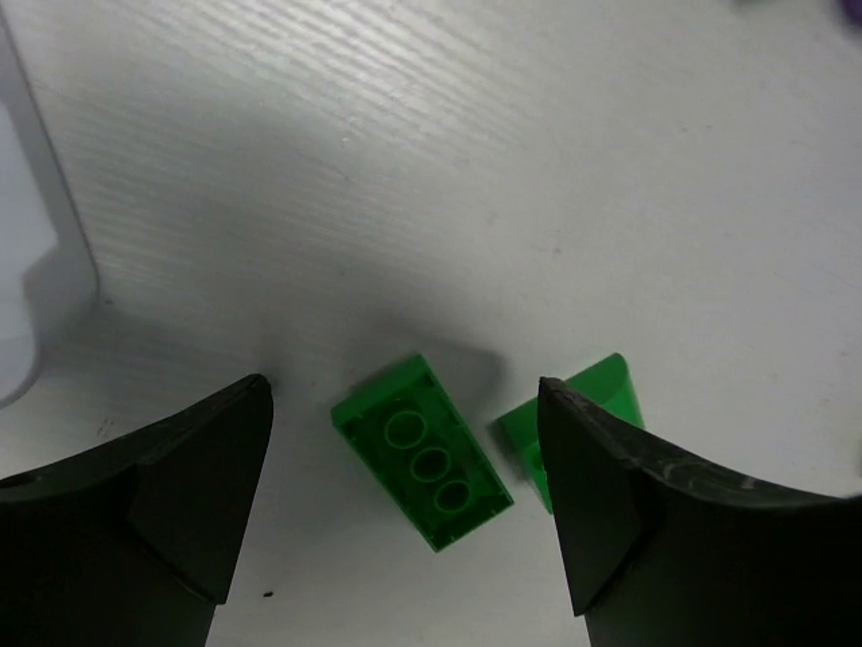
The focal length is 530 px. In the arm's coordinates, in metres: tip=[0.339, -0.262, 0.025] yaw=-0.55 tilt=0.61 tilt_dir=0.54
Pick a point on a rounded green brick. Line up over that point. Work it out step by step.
Rounded green brick: pixel (614, 386)
Where the gripper would land: (400, 386)
Gap right in the picture ~ 0.070 m
Gap up in the picture ~ -0.009 m
Picture right, in the arm's axes = (cos(yaw), sin(yaw)) = (cos(-0.55), sin(-0.55)) = (0.853, -0.523)
Picture up, in the arm's axes = (-sin(yaw), cos(yaw)) = (0.523, 0.853)
Move = gap right * picture right + gap up * picture up = 0.070 * (0.853, -0.523) + (-0.009) * (0.523, 0.853) = (0.055, -0.044) m
Goal = tip + move = (0.339, -0.262) + (0.055, -0.044) = (0.394, -0.306) m
Distance to move = sqrt(0.055**2 + (-0.044)**2) = 0.070 m
Lined up to begin with (within 0.02 m)? 0.070 >= 0.02, so no
